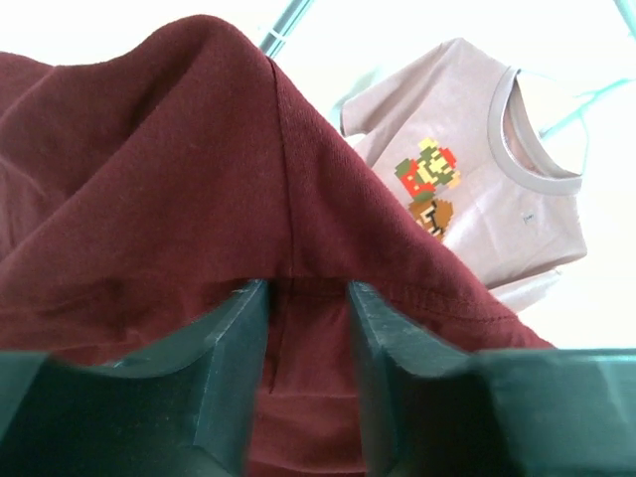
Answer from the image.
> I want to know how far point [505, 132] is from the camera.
About 58.0 cm from the camera.
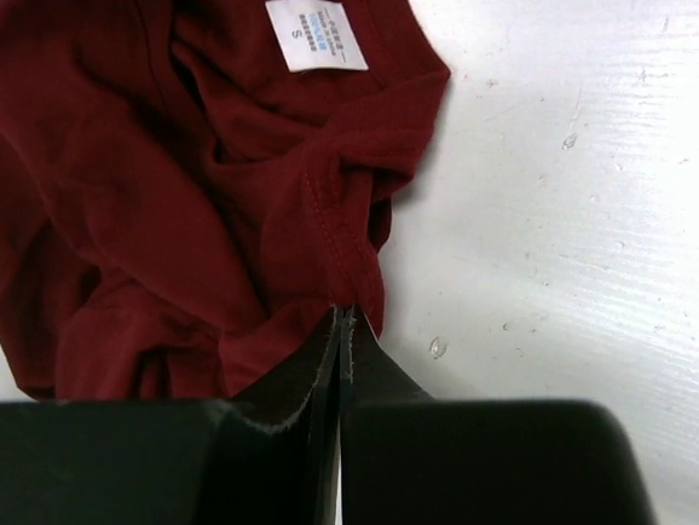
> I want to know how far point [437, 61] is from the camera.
About 17.2 cm from the camera.
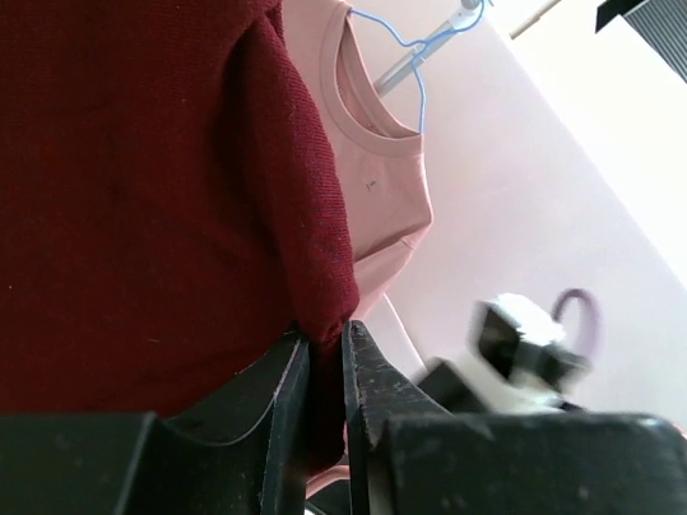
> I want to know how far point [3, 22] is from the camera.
About 13.0 cm from the camera.
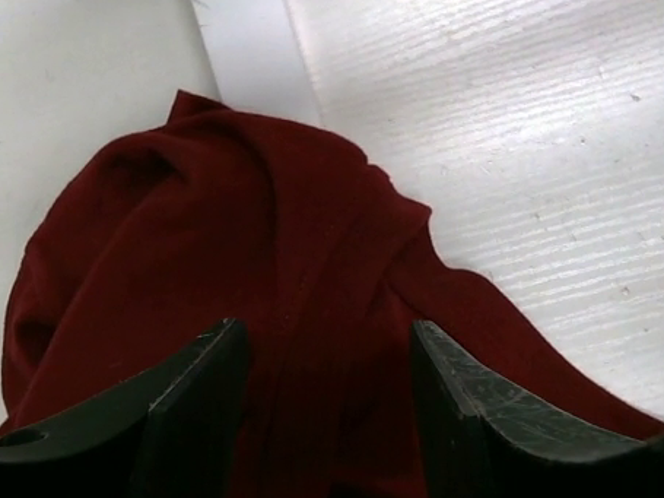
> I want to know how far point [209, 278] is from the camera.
About 15.9 cm from the camera.
